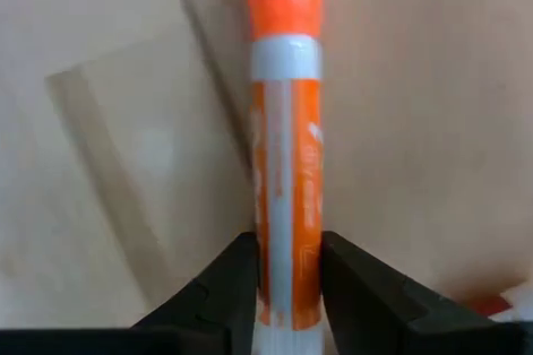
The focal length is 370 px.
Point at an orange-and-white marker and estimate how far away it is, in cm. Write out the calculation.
Pixel: (286, 191)
Edges: (255, 189), (321, 189)
Size in pixels = 321 - 255 = 66 px
Actual size: about 1.7 cm
Distance = focal length * actual size / size in pixels = 370 * 1.7 / 66 = 9.5 cm
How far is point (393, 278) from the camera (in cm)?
7.7
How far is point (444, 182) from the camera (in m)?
0.108
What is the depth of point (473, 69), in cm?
10.2
